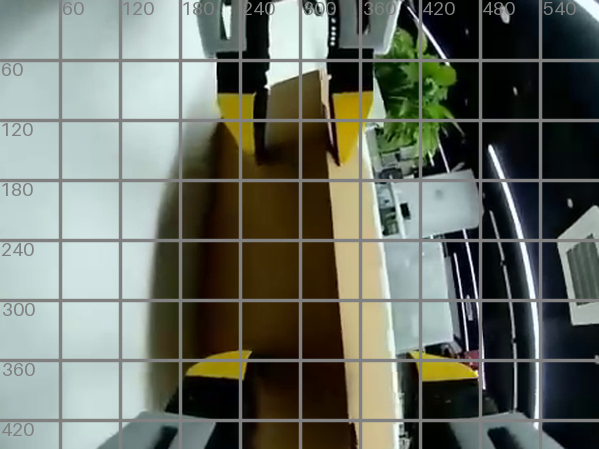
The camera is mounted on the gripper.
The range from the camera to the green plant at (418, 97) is 59.3 centimetres.
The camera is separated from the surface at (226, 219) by 17.2 centimetres.
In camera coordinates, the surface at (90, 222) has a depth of 10.8 centimetres.
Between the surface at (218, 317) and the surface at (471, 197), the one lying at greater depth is the surface at (471, 197).
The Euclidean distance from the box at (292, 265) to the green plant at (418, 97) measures 64.9 centimetres.
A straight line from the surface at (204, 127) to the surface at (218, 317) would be 14.8 centimetres long.
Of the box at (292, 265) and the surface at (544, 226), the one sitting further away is the surface at (544, 226).
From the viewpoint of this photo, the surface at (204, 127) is 20.4 centimetres away.
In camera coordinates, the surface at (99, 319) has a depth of 10.1 centimetres.
